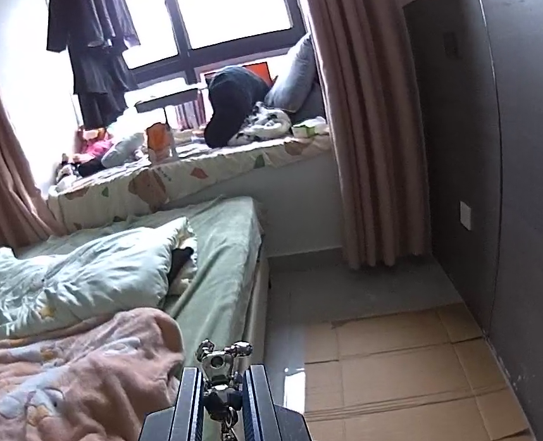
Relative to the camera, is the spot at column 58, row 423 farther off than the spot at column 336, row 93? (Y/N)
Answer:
N
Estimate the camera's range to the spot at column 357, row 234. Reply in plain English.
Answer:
About 171 cm.
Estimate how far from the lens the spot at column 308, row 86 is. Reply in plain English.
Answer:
186 cm from the camera.
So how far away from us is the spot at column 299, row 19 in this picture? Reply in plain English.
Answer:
234 cm from the camera.
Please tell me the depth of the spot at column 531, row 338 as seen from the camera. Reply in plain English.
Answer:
Roughly 88 cm.
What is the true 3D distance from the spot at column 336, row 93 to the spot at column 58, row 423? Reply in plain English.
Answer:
Close to 144 cm.
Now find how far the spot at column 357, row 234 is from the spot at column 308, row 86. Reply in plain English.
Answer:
Straight line: 76 cm.
